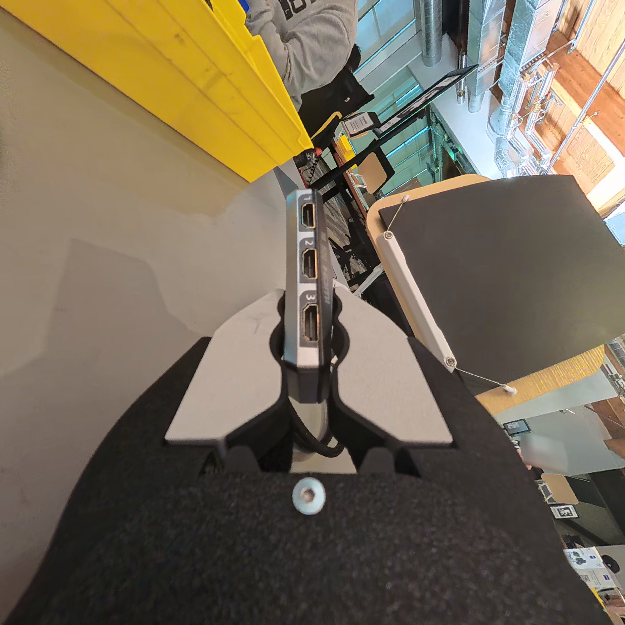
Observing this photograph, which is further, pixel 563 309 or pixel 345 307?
pixel 563 309

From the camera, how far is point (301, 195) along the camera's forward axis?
0.125 meters

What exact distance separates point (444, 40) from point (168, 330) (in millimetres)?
7449

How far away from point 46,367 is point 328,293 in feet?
0.403

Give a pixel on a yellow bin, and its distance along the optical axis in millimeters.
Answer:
[186,80], 235 millimeters

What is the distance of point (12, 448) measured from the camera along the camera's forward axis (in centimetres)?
9.5

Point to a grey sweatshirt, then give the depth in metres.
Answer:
[303,38], 0.879 metres

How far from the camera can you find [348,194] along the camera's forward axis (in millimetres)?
2632

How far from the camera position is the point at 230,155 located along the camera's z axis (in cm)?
32.9

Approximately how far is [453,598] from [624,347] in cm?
584.1

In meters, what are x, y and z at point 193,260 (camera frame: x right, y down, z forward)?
(-0.097, -0.043, 0.218)

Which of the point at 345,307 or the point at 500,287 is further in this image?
the point at 500,287

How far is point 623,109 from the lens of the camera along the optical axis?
9.554 ft

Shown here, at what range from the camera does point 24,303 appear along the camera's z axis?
0.378 ft

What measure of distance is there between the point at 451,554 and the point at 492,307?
0.396 meters

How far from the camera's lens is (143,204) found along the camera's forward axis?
19.7 centimetres

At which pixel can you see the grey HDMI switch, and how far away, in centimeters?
(308, 269), 11.0 centimeters

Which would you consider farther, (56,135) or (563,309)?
(563,309)

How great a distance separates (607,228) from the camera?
1.574 feet

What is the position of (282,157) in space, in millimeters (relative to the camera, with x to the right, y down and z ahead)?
(-40, -208, 355)
